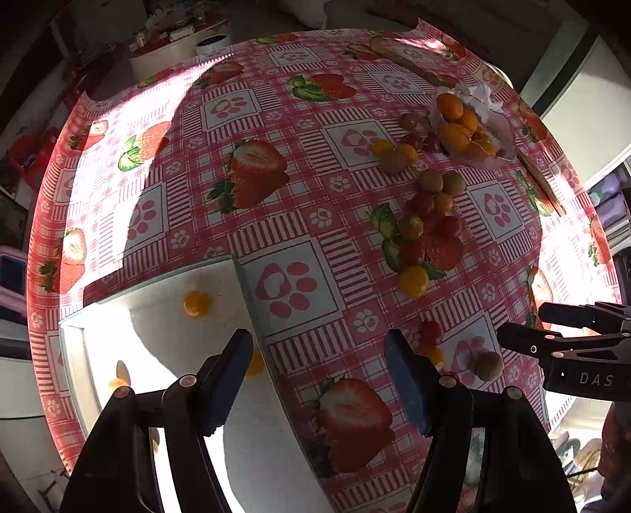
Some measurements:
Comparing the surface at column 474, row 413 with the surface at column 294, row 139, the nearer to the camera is the surface at column 474, row 413.
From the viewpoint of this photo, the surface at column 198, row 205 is 206 mm away.
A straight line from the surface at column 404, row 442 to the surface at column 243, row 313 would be 171 mm long.
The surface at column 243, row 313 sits 179 mm from the camera.
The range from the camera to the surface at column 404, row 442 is 157 mm.
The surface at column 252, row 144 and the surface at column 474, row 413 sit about 273 mm from each other.
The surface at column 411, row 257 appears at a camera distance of 185 mm.
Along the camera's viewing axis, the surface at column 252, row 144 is 226 mm out.
